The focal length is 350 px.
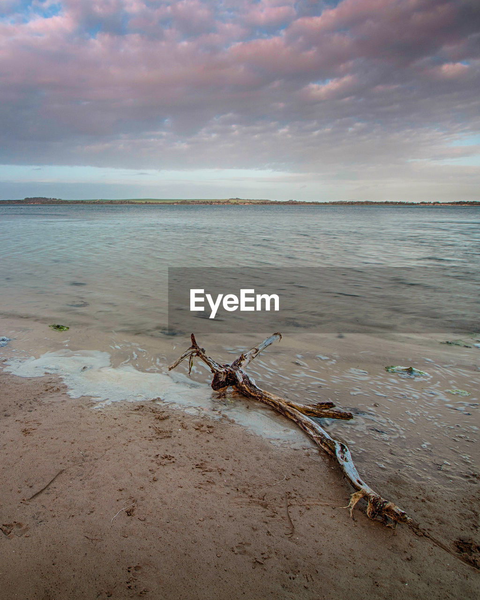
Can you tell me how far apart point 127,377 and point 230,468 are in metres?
2.14

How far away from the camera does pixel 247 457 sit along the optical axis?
2990 millimetres

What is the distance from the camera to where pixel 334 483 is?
107 inches

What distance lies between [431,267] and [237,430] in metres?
13.6

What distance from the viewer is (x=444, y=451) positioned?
319cm

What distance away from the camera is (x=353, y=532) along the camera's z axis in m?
2.31

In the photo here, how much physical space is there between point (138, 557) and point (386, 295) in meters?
9.09

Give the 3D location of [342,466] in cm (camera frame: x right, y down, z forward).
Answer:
(81, 131, 275)

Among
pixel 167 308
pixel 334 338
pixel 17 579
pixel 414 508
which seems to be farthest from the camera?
pixel 167 308

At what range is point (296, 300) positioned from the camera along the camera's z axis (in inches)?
353

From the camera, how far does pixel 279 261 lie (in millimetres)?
15117

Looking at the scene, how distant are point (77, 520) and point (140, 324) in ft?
15.1

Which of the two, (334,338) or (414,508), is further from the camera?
(334,338)

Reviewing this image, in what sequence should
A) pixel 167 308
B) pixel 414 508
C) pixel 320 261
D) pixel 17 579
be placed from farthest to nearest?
pixel 320 261
pixel 167 308
pixel 414 508
pixel 17 579

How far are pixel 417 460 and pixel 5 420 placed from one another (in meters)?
3.78

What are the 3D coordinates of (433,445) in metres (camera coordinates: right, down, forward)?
(1.81, 1.36, 3.27)

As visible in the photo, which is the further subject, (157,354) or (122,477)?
(157,354)

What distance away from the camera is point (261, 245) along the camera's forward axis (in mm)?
21000

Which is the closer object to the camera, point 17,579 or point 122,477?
point 17,579

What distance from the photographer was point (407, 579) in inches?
80.9

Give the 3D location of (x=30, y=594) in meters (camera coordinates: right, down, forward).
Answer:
(-1.12, 1.57, 1.87)

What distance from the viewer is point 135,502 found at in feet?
8.01

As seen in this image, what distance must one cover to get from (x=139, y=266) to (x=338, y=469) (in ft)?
38.1
